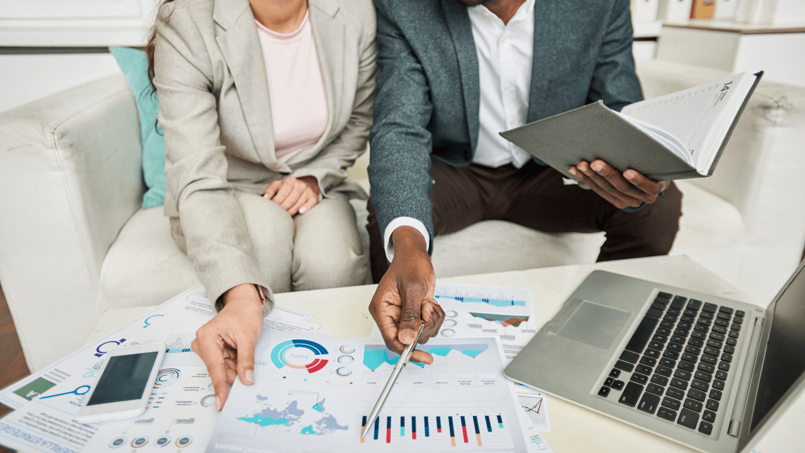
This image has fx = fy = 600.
Operator: Let me know the length of the gray folder cover at (609, 143). Report lengths in cm.
Robot: It comes to about 27.7 cm.
Operator: What's the overall length of the printed chart document at (351, 389) (cm)?
Robot: I'd guess 28.3 cm.
Operator: Give the depth of the teal throw pillow relative to the camera. Report lengths in cm.
Robot: 128.9 cm.
